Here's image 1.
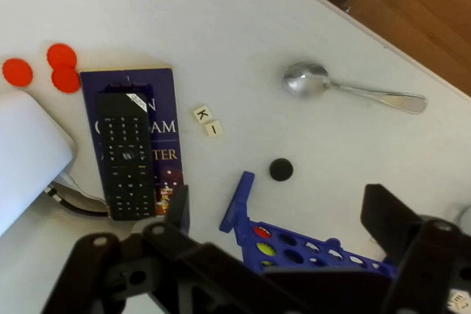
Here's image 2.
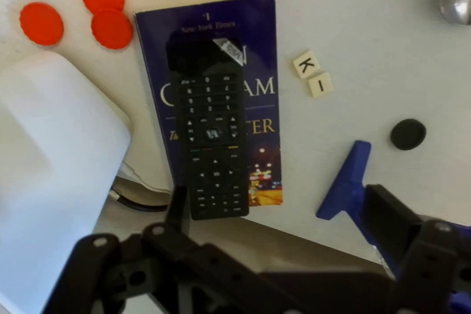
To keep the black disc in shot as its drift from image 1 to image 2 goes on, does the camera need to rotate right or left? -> right
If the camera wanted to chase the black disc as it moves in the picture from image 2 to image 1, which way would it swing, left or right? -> left
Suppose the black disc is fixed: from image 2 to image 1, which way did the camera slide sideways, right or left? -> right
